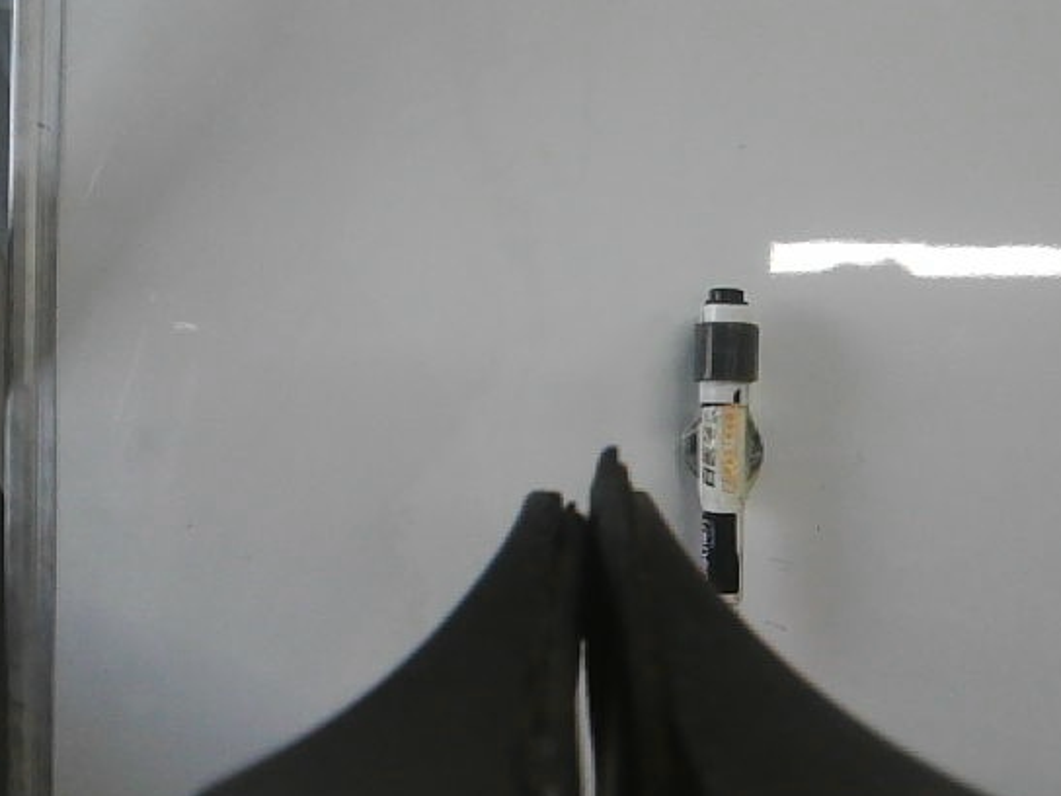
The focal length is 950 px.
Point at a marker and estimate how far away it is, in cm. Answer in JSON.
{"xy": [722, 443], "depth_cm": 34.5}
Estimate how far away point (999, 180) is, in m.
0.361
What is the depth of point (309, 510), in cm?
38.7
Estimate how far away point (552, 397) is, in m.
0.378
